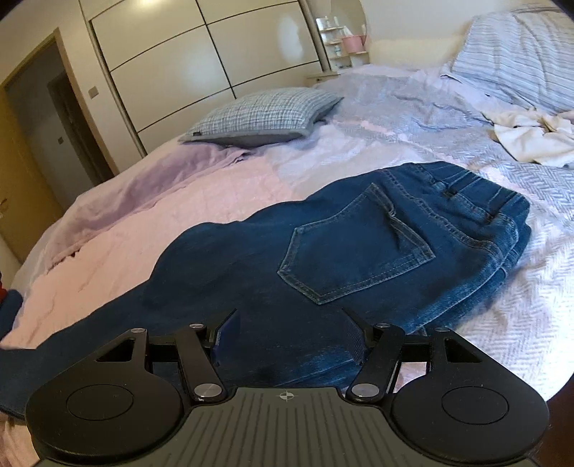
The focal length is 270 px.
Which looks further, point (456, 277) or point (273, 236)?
point (273, 236)

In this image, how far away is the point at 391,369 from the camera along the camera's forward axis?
0.066m

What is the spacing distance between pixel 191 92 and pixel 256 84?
527 millimetres

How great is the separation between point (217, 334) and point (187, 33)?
7.724 feet

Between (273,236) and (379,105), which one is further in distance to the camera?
(379,105)

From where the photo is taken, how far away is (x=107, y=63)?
138.2cm

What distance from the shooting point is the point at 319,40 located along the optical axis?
1752 mm

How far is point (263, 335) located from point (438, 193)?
0.230 metres

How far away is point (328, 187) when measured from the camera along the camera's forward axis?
0.324 meters

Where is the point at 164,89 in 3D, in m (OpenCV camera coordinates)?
(-0.973, -1.256, 1.684)

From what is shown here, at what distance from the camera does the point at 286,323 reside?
0.216m

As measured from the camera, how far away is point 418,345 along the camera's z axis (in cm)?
8.0

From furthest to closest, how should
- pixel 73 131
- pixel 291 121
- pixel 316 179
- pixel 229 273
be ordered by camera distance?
pixel 73 131 > pixel 291 121 > pixel 316 179 > pixel 229 273

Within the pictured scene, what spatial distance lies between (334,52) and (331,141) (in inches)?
67.70

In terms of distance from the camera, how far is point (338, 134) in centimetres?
62.1

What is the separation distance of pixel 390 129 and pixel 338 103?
0.377m

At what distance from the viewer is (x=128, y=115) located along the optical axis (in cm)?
168.5

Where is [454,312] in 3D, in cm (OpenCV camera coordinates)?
(12.4, 4.7, 16.9)

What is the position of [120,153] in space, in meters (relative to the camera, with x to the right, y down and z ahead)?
(-1.382, -0.785, 1.797)

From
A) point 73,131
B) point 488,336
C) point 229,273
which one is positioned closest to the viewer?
point 488,336

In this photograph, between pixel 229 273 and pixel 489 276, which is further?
pixel 229 273

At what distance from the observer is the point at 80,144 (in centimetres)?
238.2

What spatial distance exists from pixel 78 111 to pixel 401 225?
3.688m
